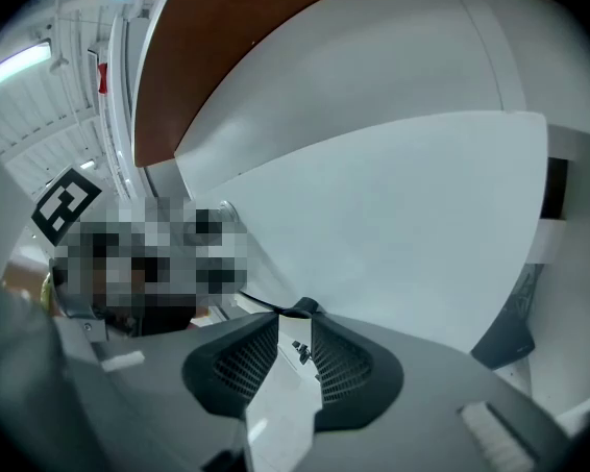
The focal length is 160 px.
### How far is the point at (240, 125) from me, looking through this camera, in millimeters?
99mm

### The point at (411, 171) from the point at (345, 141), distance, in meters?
0.033m

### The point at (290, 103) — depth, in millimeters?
73mm

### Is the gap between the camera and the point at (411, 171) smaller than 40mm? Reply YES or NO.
NO

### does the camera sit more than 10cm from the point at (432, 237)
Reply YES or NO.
NO

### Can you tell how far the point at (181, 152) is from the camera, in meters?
0.174m

